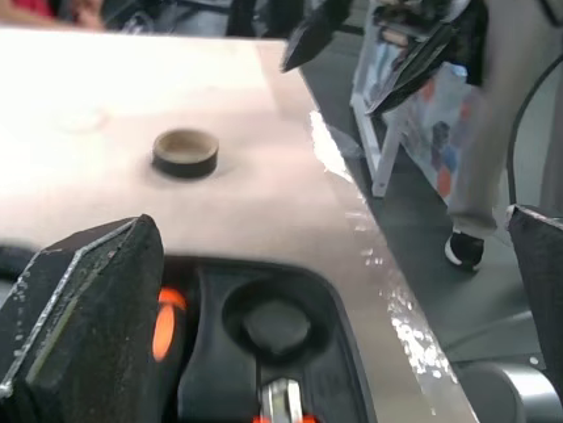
nearer of the spot at (54, 210) and the spot at (272, 367): The spot at (272, 367)
the spot at (38, 114) range from camera: 41.2 centimetres
line length the spot at (47, 188) to the spot at (38, 114): 10.5 centimetres
depth to the spot at (284, 100): 49.8 centimetres
